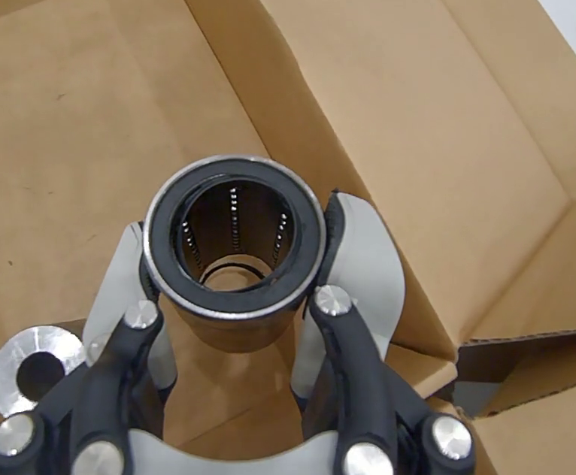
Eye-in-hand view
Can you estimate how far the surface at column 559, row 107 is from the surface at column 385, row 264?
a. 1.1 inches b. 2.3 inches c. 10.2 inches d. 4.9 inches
c
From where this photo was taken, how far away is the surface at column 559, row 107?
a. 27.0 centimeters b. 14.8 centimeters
a
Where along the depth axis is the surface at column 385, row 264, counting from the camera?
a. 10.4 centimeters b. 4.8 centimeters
a
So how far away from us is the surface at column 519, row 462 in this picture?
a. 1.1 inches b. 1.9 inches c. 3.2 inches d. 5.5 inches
d
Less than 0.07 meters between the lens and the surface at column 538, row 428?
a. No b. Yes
a
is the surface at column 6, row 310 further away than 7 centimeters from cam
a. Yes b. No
a
